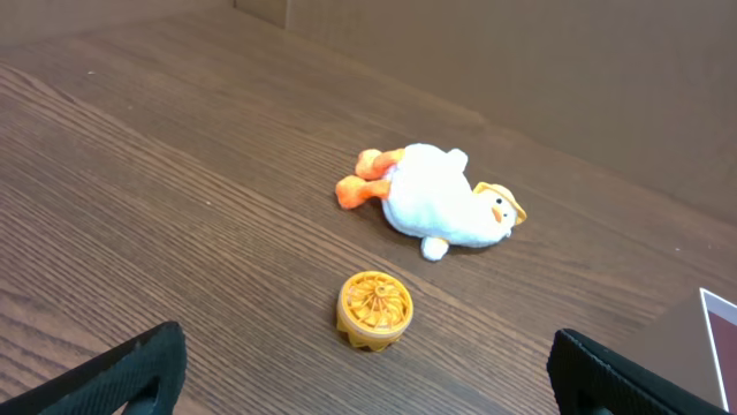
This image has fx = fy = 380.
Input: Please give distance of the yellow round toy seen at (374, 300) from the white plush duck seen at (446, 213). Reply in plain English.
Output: The distance separating the yellow round toy seen at (374, 300) and the white plush duck seen at (446, 213) is roughly 102 millimeters.
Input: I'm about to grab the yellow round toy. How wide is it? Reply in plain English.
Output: Measured across, the yellow round toy comes to 50 millimeters.
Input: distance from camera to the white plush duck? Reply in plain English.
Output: The estimated depth of the white plush duck from the camera is 310 millimeters.
